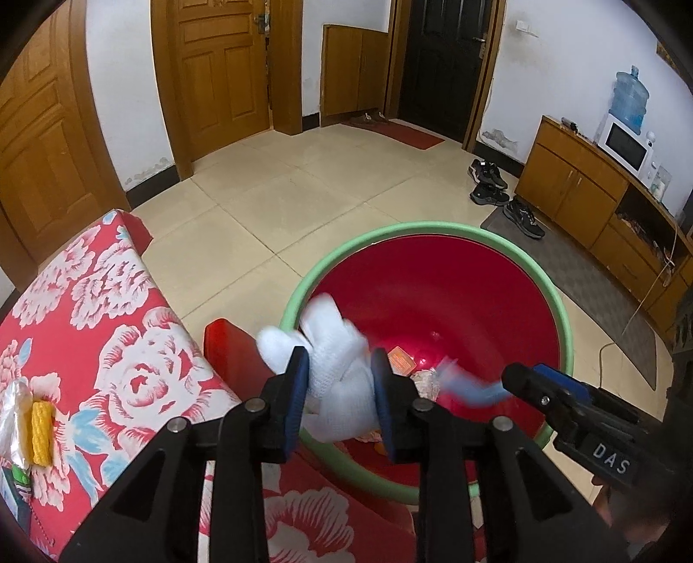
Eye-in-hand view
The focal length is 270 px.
What depth would a depth sensor at the camera report for the spot at pixel (148, 396) (cm)?
Answer: 11.5
Checking: how far is the white knitted glove located at (334, 360) from my camera right now (cm)?
Answer: 10.3
Measured from the camera, is the red flowered cloth located at (130, 347) farther than the spot at pixel (233, 429)?
Answer: Yes.
What distance is there between the red flowered cloth located at (130, 347) and the pale tiled floor located at (277, 208) (cm)?
Answer: 108.6
distance camera the pale tiled floor located at (277, 208)
Measure in cm.
Answer: 113.6
Let me know the depth of the spot at pixel (192, 245). Measure in cm.
Answer: 97.9
How much farther into the scene does the spot at pixel (312, 234) lie than the spot at pixel (241, 310) (cm)?
Answer: 23.3
